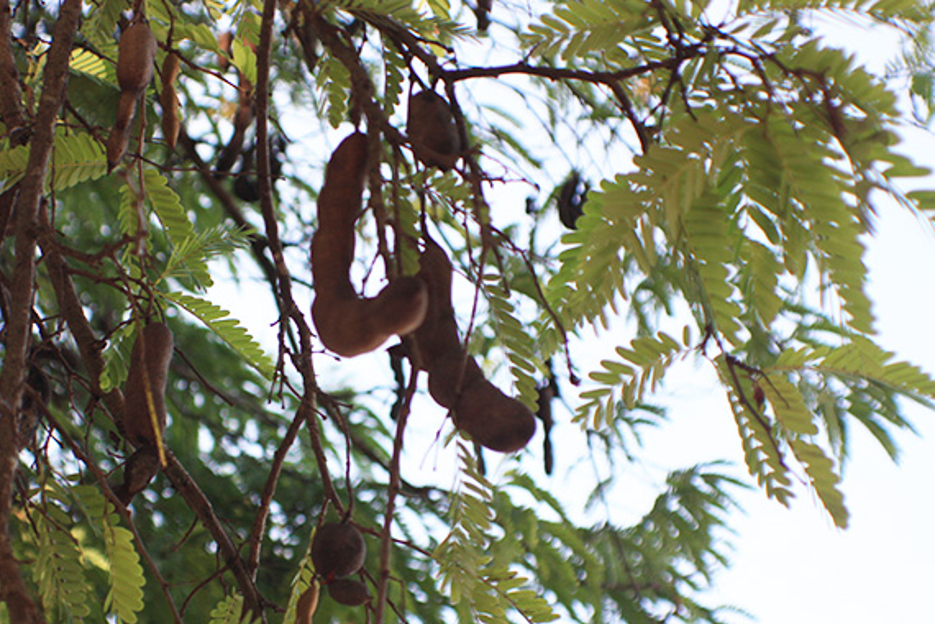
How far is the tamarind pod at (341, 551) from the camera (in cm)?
228.1
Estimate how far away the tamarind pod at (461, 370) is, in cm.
215.0
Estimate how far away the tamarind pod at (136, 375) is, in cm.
224.5
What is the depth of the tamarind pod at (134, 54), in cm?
225.2
